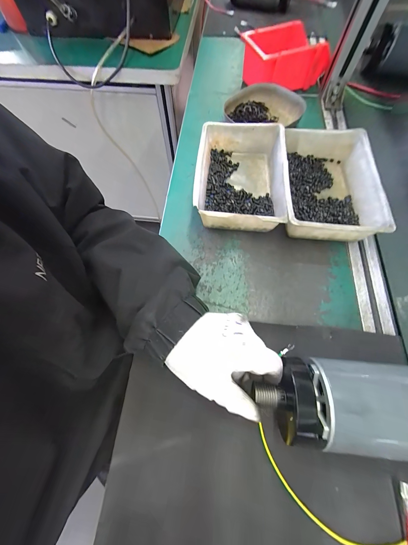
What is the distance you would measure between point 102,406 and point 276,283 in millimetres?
284

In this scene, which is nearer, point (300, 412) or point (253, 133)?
point (300, 412)

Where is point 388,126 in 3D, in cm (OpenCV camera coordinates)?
(39.0, -30.6, 45.1)

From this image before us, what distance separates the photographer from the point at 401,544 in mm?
199

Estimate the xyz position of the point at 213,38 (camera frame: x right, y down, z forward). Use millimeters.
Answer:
(29, -693, 634)

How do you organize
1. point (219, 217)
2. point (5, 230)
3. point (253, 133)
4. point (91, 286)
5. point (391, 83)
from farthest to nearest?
point (391, 83)
point (253, 133)
point (219, 217)
point (91, 286)
point (5, 230)

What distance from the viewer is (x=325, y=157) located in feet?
1.30

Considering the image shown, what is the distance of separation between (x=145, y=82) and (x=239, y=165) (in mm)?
384

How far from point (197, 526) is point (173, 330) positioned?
202 millimetres

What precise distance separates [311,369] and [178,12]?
98.5 centimetres

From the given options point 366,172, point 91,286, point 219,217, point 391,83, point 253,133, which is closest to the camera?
point 91,286

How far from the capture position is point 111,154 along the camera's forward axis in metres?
0.74

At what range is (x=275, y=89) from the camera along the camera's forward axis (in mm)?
449

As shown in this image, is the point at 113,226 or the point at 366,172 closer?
the point at 113,226

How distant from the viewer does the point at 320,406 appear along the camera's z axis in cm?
20.2

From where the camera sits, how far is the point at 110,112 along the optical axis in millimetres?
650

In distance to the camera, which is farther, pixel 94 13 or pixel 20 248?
pixel 94 13

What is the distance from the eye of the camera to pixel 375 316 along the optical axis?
291 mm

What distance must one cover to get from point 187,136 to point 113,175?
46.3 cm

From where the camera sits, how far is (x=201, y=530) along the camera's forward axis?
0.705 feet

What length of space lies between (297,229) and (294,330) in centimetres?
14.8

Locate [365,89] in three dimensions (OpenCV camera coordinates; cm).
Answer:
(35.5, -40.1, 47.0)

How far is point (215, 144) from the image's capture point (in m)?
0.41
